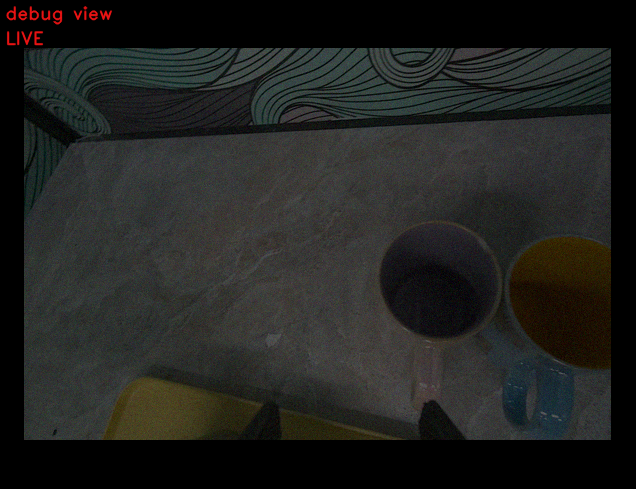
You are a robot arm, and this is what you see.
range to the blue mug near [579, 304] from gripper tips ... 9.3 in
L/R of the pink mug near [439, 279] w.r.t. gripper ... right
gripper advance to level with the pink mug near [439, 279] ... 7.7 in
